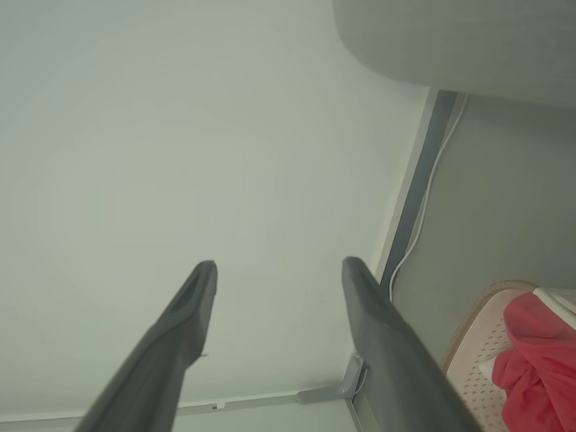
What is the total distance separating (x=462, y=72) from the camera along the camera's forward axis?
0.25 metres

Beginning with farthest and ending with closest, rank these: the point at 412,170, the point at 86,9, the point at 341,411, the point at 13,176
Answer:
the point at 341,411 > the point at 412,170 > the point at 13,176 > the point at 86,9

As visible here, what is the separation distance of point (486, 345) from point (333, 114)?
1.582 ft

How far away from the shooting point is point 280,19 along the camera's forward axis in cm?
55.3

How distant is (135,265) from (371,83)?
62.3cm

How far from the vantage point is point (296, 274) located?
800 millimetres

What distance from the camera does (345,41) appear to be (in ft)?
1.40

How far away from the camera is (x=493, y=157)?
1.906 feet

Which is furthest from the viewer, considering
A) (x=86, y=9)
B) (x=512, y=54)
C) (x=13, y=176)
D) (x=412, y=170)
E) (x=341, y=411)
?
(x=341, y=411)

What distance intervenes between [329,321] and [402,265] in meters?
0.26

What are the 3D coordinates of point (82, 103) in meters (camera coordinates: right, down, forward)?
(-0.348, -0.191, 0.527)

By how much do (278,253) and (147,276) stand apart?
0.31m

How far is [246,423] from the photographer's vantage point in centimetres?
88.2

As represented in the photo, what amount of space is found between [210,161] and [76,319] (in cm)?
49.7

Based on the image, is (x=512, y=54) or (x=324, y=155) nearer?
(x=512, y=54)

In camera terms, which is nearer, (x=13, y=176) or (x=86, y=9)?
(x=86, y=9)

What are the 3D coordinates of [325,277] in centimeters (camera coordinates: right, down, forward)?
(9.8, 16.5, 82.9)

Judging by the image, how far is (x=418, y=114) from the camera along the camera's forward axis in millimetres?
689

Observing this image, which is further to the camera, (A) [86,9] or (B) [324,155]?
(B) [324,155]

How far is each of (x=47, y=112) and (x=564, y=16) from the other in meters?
0.65

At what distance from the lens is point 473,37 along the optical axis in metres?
0.21

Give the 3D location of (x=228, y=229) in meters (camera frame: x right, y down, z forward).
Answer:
(-0.134, 0.029, 0.699)

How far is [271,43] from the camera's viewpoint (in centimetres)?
56.5
